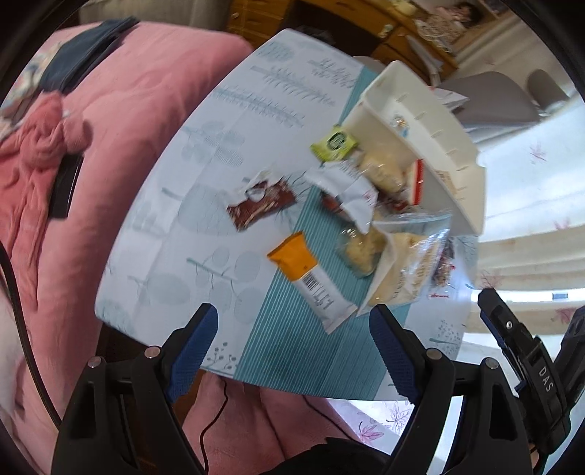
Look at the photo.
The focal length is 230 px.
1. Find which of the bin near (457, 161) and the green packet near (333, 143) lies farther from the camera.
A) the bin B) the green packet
A
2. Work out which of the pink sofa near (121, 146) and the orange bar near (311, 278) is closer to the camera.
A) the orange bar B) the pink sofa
A
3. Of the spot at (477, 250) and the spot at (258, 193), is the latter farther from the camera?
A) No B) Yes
A
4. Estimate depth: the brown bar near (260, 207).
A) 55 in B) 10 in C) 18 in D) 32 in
B
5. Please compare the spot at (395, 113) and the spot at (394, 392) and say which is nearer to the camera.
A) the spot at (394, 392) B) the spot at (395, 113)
A
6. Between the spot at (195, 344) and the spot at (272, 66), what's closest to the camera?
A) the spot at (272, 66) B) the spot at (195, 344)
B
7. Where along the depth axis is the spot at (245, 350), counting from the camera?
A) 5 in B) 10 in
B
